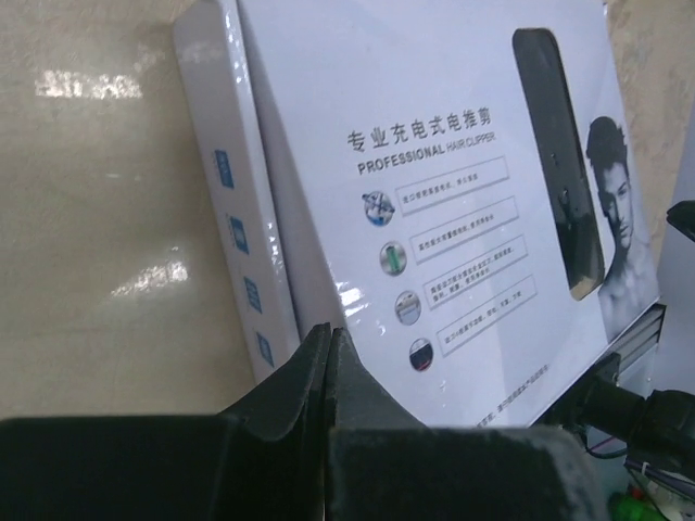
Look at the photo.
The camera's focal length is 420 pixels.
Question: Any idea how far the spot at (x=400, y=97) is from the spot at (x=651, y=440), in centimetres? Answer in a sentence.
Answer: distance from the spot at (x=400, y=97) to the spot at (x=651, y=440) is roughly 52.1 centimeters

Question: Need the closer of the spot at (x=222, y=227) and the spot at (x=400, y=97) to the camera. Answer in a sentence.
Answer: Of the spot at (x=400, y=97) and the spot at (x=222, y=227), the one nearer the lens is the spot at (x=400, y=97).

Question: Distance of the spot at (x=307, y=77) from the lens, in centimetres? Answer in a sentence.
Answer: In camera coordinates, the spot at (x=307, y=77) has a depth of 15.2 centimeters.

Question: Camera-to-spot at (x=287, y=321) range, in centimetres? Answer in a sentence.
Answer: The spot at (x=287, y=321) has a depth from the camera of 17.9 centimeters.

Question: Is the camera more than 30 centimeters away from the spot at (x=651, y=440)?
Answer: yes

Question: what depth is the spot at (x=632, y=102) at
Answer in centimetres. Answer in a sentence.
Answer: The z-distance from the camera to the spot at (x=632, y=102) is 47.7 centimeters.

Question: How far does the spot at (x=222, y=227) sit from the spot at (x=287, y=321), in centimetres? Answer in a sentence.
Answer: A straight line from the spot at (x=287, y=321) to the spot at (x=222, y=227) would be 6.2 centimeters long.

